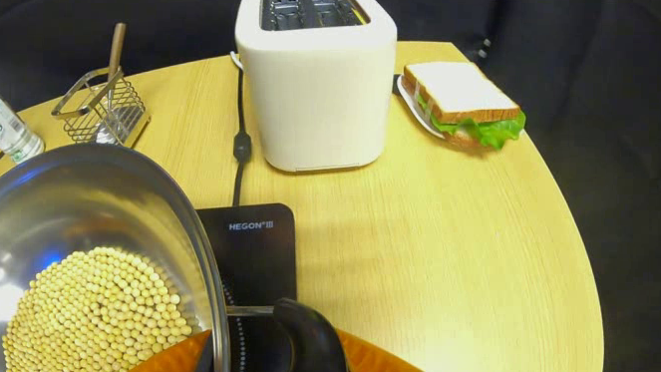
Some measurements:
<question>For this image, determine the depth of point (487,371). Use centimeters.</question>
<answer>20.0</answer>
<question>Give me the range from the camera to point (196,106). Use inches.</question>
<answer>16.3</answer>
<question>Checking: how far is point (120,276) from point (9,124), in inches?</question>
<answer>16.0</answer>
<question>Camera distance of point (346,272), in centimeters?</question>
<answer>26.2</answer>
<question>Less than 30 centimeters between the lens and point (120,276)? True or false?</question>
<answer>True</answer>
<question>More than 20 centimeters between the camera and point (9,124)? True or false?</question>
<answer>True</answer>
